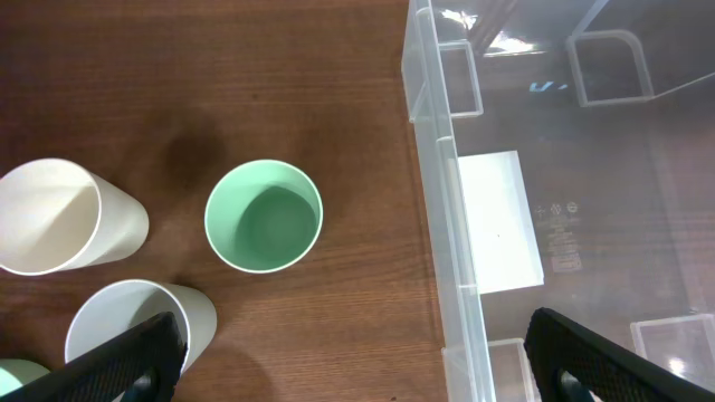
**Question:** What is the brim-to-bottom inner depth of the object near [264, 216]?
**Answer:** 8.3 centimeters.

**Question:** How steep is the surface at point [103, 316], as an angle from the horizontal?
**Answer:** 86 deg.

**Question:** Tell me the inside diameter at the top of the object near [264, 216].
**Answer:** 7.1 centimeters.

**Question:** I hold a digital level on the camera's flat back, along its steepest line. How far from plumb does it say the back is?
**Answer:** 79 deg.

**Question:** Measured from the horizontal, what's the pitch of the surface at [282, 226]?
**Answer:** 4 deg.

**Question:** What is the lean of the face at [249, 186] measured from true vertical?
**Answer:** 4 deg.

